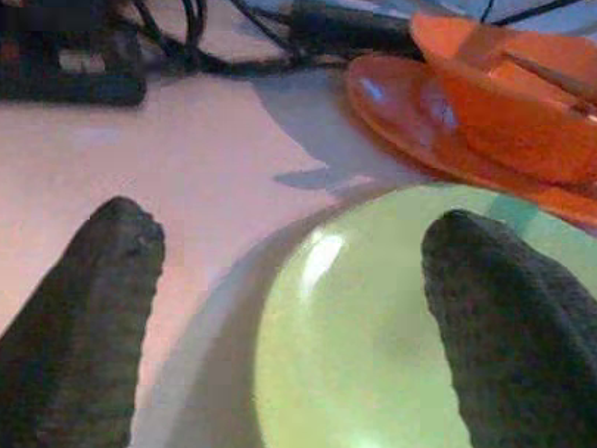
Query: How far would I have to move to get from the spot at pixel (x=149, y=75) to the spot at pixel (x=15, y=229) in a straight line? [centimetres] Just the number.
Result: 17.6
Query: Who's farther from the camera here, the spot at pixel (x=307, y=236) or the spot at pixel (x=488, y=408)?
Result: spot at pixel (x=307, y=236)
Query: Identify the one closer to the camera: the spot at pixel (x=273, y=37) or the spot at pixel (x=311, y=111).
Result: spot at pixel (x=311, y=111)
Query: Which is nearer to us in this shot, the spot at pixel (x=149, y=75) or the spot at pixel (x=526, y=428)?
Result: spot at pixel (x=526, y=428)
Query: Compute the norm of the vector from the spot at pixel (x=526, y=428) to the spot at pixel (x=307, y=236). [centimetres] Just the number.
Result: 17.0
